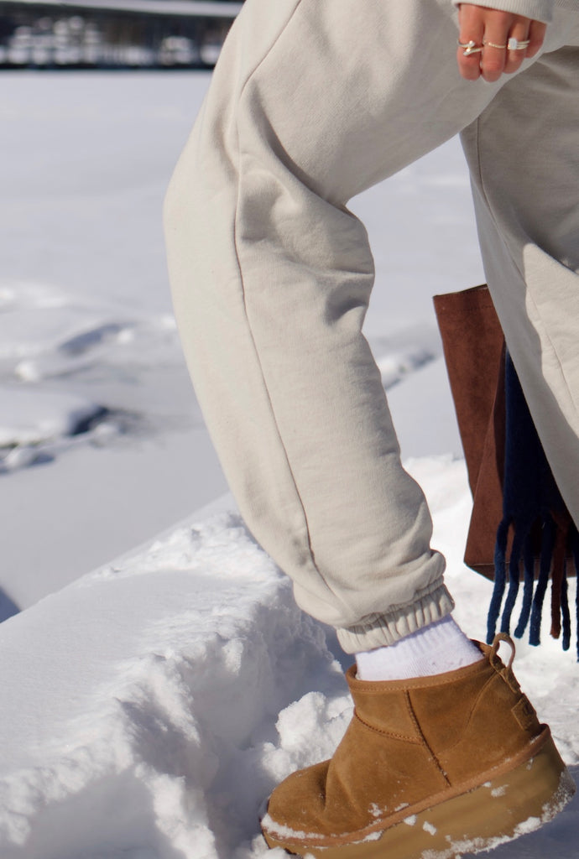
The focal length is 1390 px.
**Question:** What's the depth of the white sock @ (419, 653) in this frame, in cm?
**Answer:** around 120.2cm

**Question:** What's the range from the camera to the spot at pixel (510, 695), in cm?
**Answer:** around 120.1cm

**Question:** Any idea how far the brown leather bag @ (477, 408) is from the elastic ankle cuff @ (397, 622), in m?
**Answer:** around 0.465m

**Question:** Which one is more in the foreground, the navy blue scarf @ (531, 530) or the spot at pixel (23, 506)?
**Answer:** the navy blue scarf @ (531, 530)

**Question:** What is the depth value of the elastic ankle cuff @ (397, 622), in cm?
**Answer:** around 118.8cm

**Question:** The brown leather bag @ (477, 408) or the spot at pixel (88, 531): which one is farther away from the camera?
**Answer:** the spot at pixel (88, 531)

